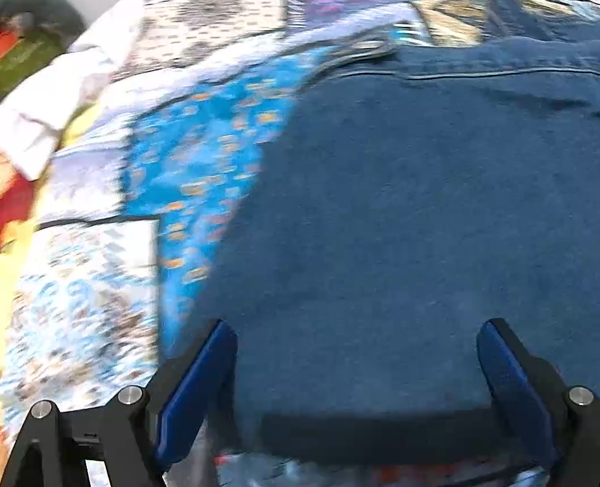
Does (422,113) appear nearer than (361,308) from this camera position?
No

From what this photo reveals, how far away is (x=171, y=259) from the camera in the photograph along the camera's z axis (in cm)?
24.6

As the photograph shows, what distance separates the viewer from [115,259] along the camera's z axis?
0.236m

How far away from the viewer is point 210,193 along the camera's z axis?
0.260 m

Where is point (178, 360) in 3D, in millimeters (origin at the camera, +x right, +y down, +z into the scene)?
(-35, 32, 90)

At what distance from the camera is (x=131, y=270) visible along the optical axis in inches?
9.34

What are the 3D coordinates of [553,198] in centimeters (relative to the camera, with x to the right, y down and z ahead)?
(12.1, -2.1, 13.6)

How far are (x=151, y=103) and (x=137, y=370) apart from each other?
240 mm

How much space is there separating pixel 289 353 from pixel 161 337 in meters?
0.137

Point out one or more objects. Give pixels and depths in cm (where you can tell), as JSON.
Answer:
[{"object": "patchwork bedspread", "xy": [194, 159], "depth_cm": 26.6}, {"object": "blue denim garment", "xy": [497, 205]}]

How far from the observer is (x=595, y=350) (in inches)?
3.97

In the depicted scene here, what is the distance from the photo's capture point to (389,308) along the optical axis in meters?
0.129

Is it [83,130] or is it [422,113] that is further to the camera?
[83,130]

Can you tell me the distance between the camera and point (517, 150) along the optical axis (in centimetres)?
15.1

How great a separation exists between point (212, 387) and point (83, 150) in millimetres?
275

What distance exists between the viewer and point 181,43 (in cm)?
39.0

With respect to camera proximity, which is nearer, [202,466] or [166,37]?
[202,466]

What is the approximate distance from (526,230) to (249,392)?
0.441ft
